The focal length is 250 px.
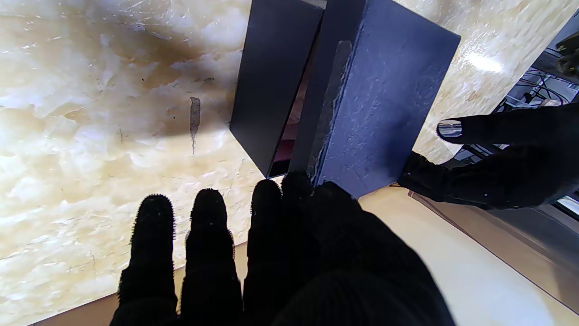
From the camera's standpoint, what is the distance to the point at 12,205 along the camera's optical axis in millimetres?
185

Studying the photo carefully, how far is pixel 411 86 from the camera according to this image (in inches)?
6.39

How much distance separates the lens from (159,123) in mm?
206

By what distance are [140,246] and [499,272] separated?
629 millimetres

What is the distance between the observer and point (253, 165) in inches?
12.12

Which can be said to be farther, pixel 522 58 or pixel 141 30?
pixel 522 58

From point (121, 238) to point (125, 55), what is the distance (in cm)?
20.0

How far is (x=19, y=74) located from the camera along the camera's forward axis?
0.461 feet

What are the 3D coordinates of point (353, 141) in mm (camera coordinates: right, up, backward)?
(40, 11, -132)

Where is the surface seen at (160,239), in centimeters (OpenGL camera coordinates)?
(-4.6, -3.0, -9.6)

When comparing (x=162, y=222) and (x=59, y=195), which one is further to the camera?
(x=59, y=195)

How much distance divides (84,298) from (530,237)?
85.2cm

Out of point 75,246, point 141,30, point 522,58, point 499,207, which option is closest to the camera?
point 141,30

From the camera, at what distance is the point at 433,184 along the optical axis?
22.0 centimetres

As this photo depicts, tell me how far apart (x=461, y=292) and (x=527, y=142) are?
0.382 meters

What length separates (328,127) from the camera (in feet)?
0.377

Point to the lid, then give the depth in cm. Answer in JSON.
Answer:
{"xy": [380, 112], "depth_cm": 14.9}

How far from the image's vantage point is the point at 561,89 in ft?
7.051
